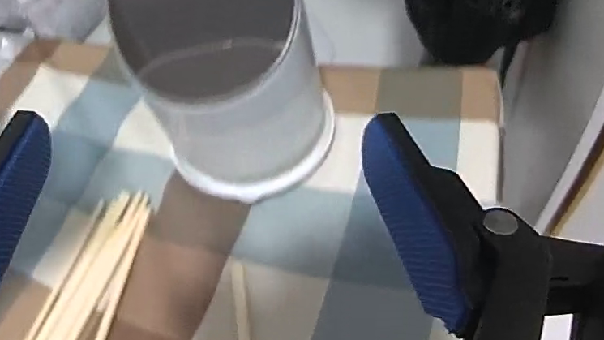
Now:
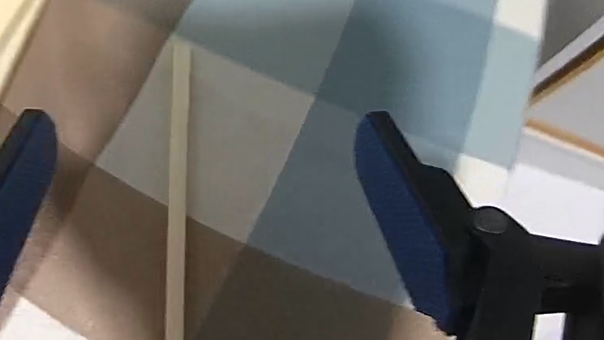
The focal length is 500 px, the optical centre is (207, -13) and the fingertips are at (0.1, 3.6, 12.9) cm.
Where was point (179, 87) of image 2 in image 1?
[238, 289]
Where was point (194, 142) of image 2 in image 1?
[253, 321]
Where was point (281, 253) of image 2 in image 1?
out of view
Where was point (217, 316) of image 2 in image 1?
out of view
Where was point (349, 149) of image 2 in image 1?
[359, 307]
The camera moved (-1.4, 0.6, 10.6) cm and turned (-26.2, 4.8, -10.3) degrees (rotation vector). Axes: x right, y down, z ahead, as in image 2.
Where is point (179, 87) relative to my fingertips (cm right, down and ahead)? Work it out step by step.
In image 1: (238, 289)
Lens distortion: too large to triangulate
Depth ≈ 18.8 cm
Right of the camera = (x - centre x) × depth / focal length = (179 - 207) × 18.8 / 500 = -1.1 cm
Down from the camera = (y - centre y) × depth / focal length = (87 - (-13)) × 18.8 / 500 = 3.8 cm
From the fingertips = (right, down, depth) - fingertips = (-1.1, 3.8, 18.8) - (0.1, 3.6, 12.9) = (-1.2, 0.2, 5.9) cm
Is that point where the fingertips would close? no
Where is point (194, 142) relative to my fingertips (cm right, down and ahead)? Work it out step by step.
In image 1: (253, 321)
Lens distortion: too large to triangulate
Depth ≈ 17.7 cm
Right of the camera ≈ -0.5 cm
Down from the camera ≈ 5.7 cm
From the fingertips = (right, down, depth) - fingertips = (-0.5, 5.7, 17.7) - (0.1, 3.6, 12.9) = (-0.6, 2.1, 4.8) cm
Is that point where the fingertips would close? no
